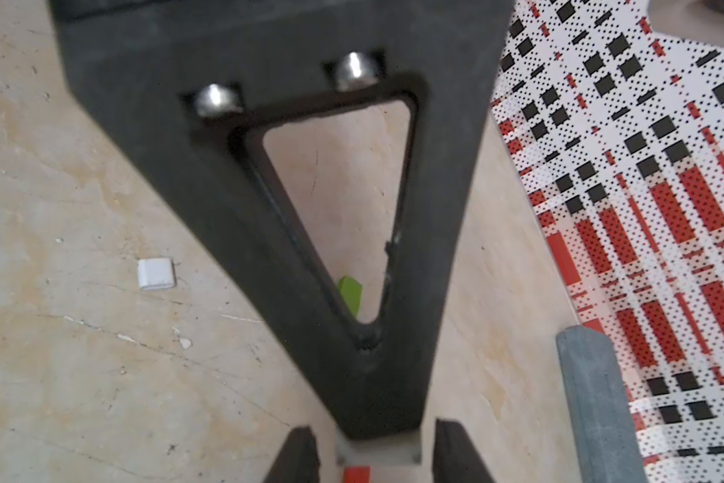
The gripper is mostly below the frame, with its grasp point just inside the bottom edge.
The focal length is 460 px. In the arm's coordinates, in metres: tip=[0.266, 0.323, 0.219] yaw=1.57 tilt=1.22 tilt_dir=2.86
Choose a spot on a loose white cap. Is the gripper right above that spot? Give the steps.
Loose white cap: at (157, 273)
Going straight down, the gripper lands at: (374, 463)
Gap right in the picture: about -0.019 m
Gap up in the picture: about 0.118 m
Picture right, in the arm's axes = (cos(yaw), sin(yaw)) = (cos(1.57), sin(1.57)) = (0.001, 1.000)
Picture up, in the arm's axes = (-sin(yaw), cos(yaw)) = (-1.000, 0.001)
Move = gap right * picture right + gap up * picture up = -0.019 * (0.001, 1.000) + 0.118 * (-1.000, 0.001) = (-0.118, -0.019) m
Target = tip + move = (0.266, 0.323) + (-0.118, -0.019) = (0.148, 0.304) m
Distance to move = sqrt((-0.118)^2 + (-0.019)^2) = 0.120 m
Lined up (within 0.02 m)? 0.120 >= 0.02, so no
